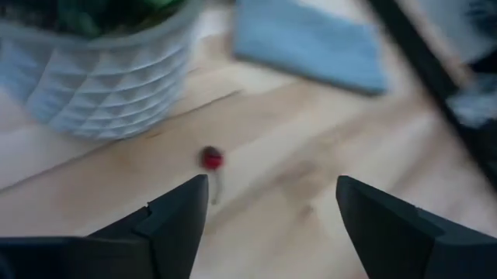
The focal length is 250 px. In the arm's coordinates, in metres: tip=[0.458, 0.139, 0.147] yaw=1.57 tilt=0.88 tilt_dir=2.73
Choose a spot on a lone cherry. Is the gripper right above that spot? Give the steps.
Lone cherry: pixel (211, 158)
Going straight down, the gripper lands at: (196, 221)
Gap right in the image ~ 0.004 m
Gap up in the image ~ 0.053 m
Image right, in the arm's axes = (cos(yaw), sin(yaw)) = (cos(1.57), sin(1.57)) = (0.001, 1.000)
Image up, in the arm's axes = (-sin(yaw), cos(yaw)) = (-1.000, 0.001)
Move = gap right * image right + gap up * image up = 0.004 * (0.001, 1.000) + 0.053 * (-1.000, 0.001) = (-0.053, 0.004) m
Goal = tip + move = (0.458, 0.139) + (-0.053, 0.004) = (0.405, 0.143) m
Length of the move = sqrt((-0.053)**2 + 0.004**2) = 0.053 m
Lined up (within 0.02 m)? 0.053 >= 0.02, so no
